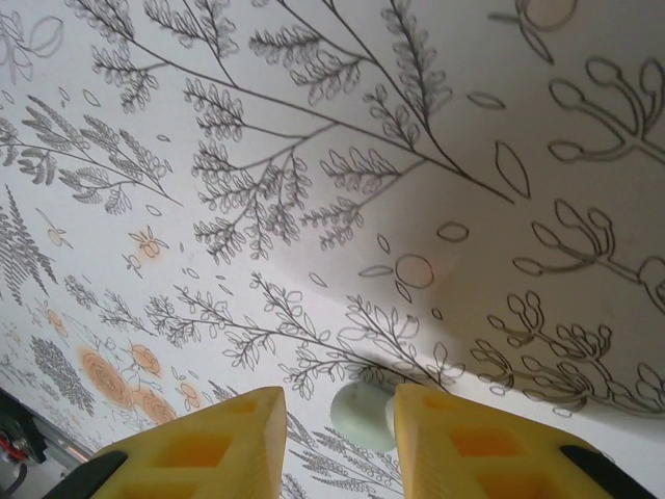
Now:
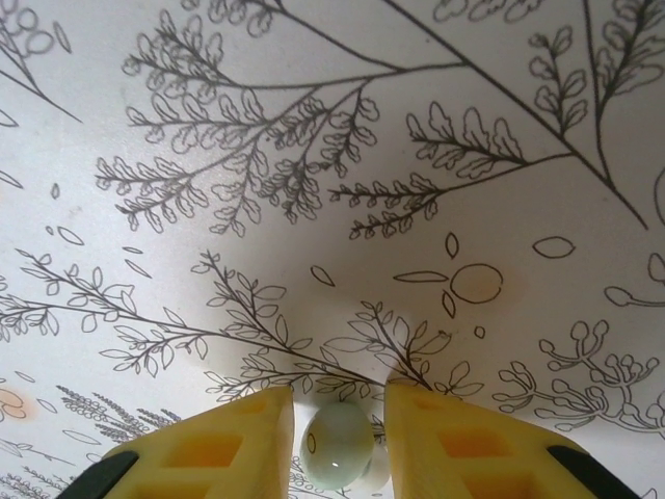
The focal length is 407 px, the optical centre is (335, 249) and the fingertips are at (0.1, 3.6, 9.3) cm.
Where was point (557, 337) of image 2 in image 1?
[500, 312]
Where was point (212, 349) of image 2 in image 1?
[277, 345]
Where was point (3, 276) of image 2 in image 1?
[171, 303]
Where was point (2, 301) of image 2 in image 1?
[174, 320]
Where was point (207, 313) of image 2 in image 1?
[266, 317]
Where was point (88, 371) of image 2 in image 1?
[220, 368]
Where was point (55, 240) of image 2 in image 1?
[187, 277]
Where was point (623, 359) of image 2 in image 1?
[573, 329]
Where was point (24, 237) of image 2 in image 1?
[175, 277]
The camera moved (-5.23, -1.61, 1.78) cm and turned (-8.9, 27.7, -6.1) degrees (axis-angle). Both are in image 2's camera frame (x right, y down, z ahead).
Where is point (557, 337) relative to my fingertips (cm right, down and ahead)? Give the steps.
Match in image 1: (500, 312)
Lens distortion: small
With the camera's turn undone = (500, 312) rotated by (8.9, -27.7, 6.1) degrees = (290, 251)
Shift in x = 290 - 557 = -267 px
Pixels from centre = 290 - 335 = -45 px
Depth = (focal length × move right - pixels from centre × move ahead) / shift = (407 × (-5.23) - (-45) × 1.78) / (-267) = (-2128.61 - (-80.1)) / (-267) = -2048.51 / (-267) = 7.7 cm
Right of the camera = (x - centre x) × depth / focal length = (557 - 335) × 7.7 / 407 = 4.2 cm
Down from the camera = (y - centre y) × depth / focal length = (337 - 249) × 7.7 / 407 = 1.7 cm
Offset = (right, down, depth) - fingertips = (4.2, 1.7, 7.7) - (0.1, 3.6, 9.3) = (4.1, -1.9, -1.6) cm
Is that point where the fingertips would close? no
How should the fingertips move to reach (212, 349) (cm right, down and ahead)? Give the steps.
Match in image 1: (277, 345)
Lens distortion: small
With the camera's turn undone = (277, 345) rotated by (8.9, -27.7, 6.1) degrees = (37, 273)
Shift in x = 37 - 212 = -175 px
Pixels from centre = 37 - 335 = -298 px
Depth = (focal length × move right - pixels from centre × move ahead) / shift = (407 × (-5.23) - (-298) × 1.78) / (-175) = (-2128.61 - (-530.44)) / (-175) = -1598.17 / (-175) = 9.1 cm
Right of the camera = (x - centre x) × depth / focal length = (212 - 335) × 9.1 / 407 = -2.8 cm
Down from the camera = (y - centre y) × depth / focal length = (349 - 249) × 9.1 / 407 = 2.2 cm
Offset = (right, down, depth) - fingertips = (-2.8, 2.2, 9.1) - (0.1, 3.6, 9.3) = (-2.9, -1.4, -0.2) cm
Is that point where the fingertips would close? maybe
